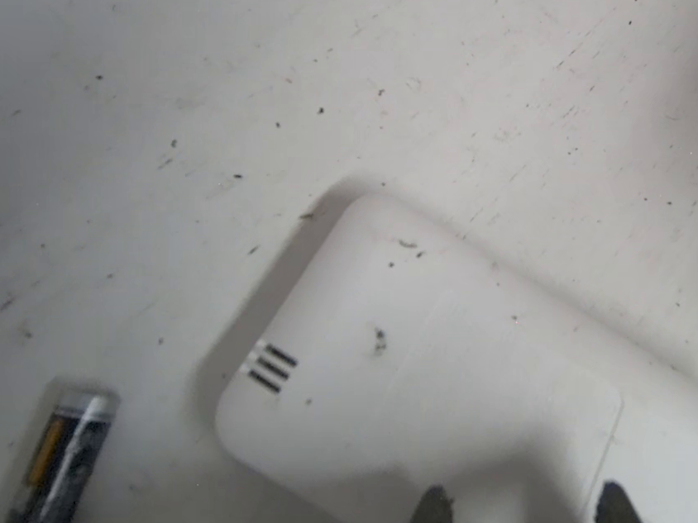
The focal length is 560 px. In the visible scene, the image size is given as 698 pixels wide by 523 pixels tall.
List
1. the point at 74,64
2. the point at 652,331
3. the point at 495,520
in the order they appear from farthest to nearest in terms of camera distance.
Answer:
1. the point at 74,64
2. the point at 652,331
3. the point at 495,520

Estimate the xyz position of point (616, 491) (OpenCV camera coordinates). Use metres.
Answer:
(0.042, 0.035, 0.085)

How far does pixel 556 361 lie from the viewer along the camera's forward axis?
4.21 inches

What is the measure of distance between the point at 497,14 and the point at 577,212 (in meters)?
0.058

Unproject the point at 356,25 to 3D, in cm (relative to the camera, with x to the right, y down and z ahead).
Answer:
(0.2, -5.8, 14.7)

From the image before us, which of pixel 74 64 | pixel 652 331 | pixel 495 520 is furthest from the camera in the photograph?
pixel 74 64

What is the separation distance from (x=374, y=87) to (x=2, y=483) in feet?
0.332

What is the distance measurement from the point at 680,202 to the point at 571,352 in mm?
56

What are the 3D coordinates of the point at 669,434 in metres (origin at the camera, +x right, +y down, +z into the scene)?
(0.062, 0.033, 0.101)

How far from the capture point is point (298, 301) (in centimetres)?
11.5

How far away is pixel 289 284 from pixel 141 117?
50mm

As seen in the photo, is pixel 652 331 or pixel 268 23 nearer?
pixel 652 331

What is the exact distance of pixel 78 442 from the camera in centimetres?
12.2

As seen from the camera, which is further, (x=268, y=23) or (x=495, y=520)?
(x=268, y=23)

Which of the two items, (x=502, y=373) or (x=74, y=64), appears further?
(x=74, y=64)

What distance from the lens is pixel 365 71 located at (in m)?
0.143

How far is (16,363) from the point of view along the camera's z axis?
13.3 cm

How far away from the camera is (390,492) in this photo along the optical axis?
105 millimetres

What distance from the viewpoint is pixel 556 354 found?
107 millimetres

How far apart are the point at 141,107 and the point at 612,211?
4.47 inches

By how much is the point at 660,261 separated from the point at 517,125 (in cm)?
4.9

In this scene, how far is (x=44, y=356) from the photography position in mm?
133

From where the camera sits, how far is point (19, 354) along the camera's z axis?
0.134 metres
